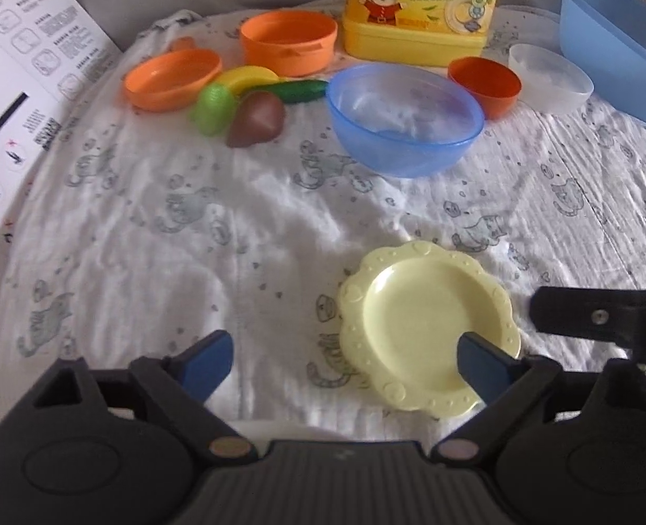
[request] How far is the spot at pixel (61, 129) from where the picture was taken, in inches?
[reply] About 12.4 inches.
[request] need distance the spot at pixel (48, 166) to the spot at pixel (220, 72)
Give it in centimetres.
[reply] It's about 17.8 centimetres.
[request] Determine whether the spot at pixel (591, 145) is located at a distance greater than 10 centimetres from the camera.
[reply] yes
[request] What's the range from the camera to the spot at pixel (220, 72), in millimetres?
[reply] Roughly 303 millimetres.
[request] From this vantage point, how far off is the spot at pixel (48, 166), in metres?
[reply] Looks like 0.275 metres.
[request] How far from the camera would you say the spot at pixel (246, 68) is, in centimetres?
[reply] Maybe 29.4 centimetres.
